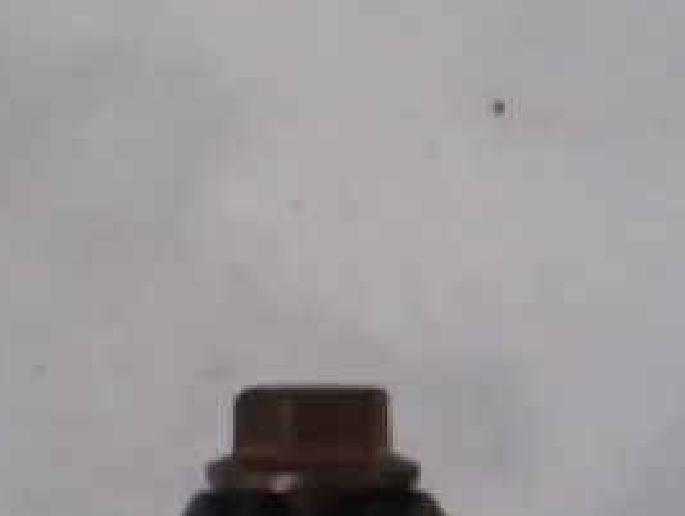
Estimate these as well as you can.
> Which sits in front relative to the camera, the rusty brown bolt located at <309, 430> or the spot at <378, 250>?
The rusty brown bolt located at <309, 430> is closer to the camera.
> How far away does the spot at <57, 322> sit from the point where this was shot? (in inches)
Depth: 12 inches.
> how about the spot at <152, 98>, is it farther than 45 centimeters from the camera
No.
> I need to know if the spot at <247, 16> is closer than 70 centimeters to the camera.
Yes.
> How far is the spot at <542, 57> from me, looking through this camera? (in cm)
29 centimeters or so.
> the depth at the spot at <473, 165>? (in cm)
29 centimeters, roughly.
